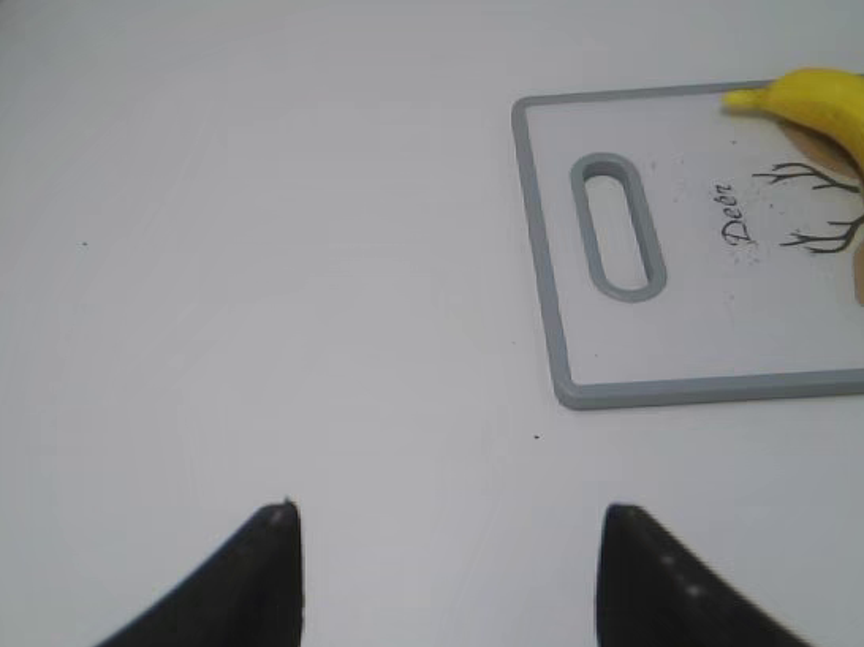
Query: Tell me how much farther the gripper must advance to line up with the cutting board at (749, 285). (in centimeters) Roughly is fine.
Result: 29 centimeters
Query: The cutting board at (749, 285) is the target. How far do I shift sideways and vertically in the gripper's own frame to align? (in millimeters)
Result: 160 millimeters to the right, 36 millimeters down
